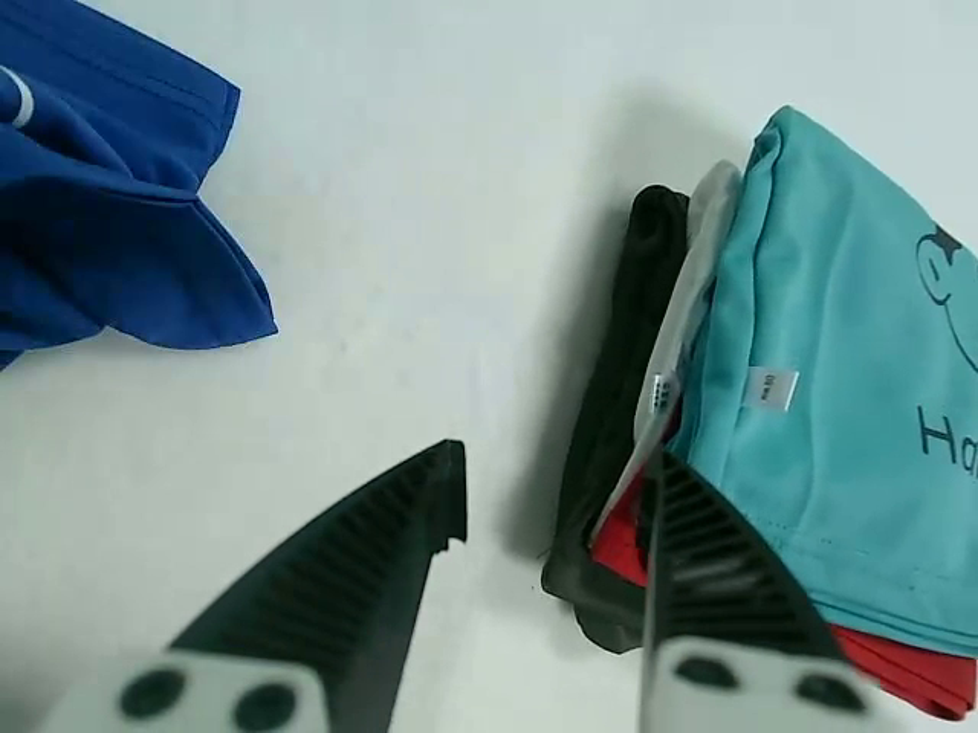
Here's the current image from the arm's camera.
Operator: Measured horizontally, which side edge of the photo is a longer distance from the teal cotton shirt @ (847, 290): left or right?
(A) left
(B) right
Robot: (A)
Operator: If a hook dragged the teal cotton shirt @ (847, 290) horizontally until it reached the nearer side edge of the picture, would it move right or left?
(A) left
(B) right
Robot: (B)
